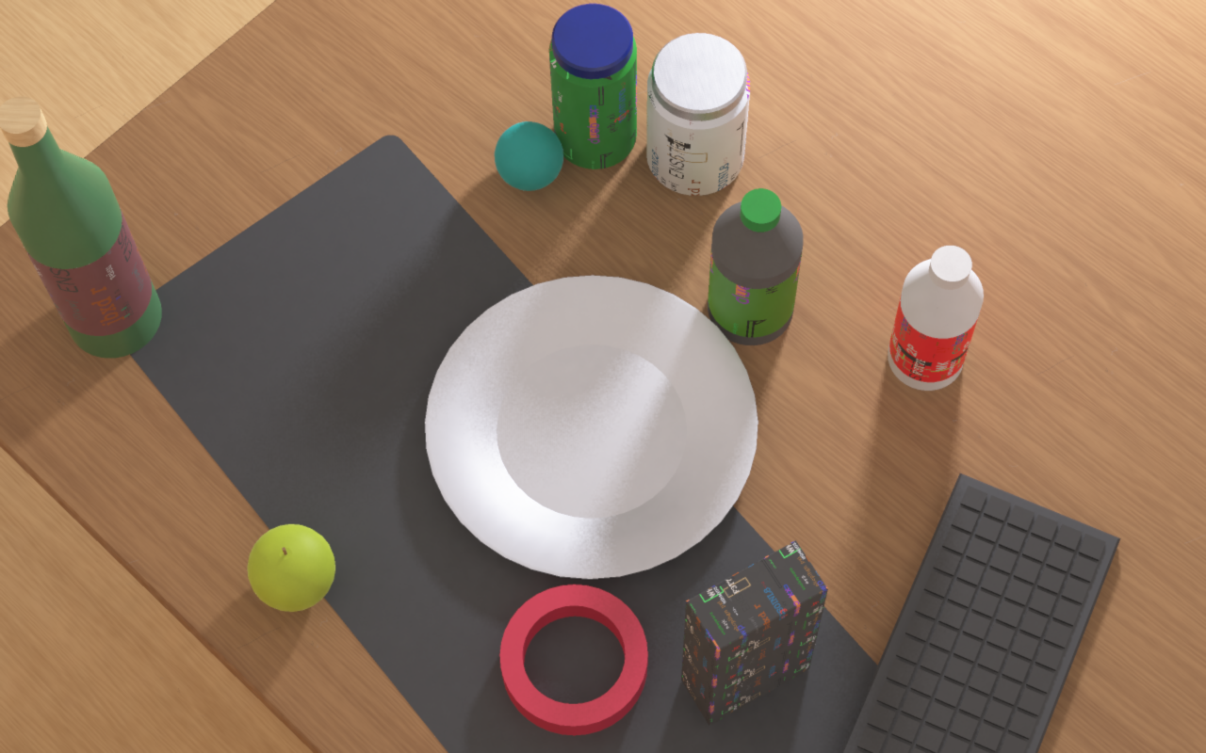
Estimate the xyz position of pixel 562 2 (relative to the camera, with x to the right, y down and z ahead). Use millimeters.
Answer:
(-36, -325, 1872)

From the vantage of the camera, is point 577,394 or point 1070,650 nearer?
point 1070,650

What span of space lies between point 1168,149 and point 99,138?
1.29 meters

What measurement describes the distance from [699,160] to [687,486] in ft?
0.87

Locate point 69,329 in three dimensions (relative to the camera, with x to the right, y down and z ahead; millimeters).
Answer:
(-423, -37, 1711)

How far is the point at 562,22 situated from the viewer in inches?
66.29

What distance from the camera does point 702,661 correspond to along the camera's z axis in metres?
1.50

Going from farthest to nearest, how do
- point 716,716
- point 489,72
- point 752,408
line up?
1. point 489,72
2. point 752,408
3. point 716,716

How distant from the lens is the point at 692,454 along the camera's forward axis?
167.9 cm

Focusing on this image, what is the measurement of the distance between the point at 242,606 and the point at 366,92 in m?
0.47

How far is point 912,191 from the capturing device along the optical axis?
178.6 cm

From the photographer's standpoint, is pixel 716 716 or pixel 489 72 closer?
pixel 716 716

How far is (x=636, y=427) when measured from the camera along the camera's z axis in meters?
1.69

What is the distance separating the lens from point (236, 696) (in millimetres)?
2235

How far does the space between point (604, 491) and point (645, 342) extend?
13.2 centimetres

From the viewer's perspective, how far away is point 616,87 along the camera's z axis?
1.69 m

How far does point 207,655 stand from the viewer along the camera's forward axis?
2.25m

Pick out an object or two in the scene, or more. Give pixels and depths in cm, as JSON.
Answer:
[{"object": "ball", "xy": [529, 155], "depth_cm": 174.4}, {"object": "plate", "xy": [591, 426], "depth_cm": 169.3}]
